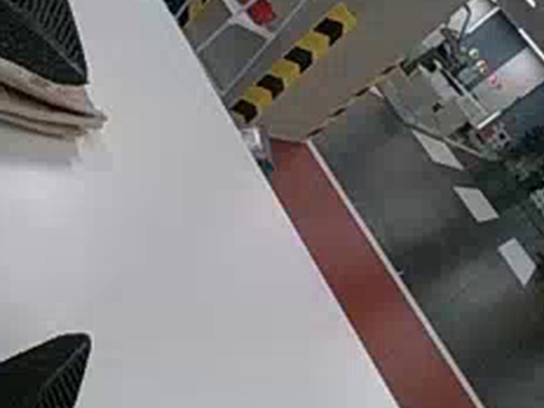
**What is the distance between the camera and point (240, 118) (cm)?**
Looks like 259.3 centimeters.

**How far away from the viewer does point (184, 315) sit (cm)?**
Around 35.4 centimeters.

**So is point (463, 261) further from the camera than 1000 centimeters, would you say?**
No.

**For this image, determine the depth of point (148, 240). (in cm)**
37.6 centimeters.

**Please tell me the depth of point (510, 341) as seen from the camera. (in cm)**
It's roughly 420.8 centimeters from the lens.

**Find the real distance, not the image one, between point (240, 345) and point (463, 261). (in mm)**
Best guess: 4660 millimeters.

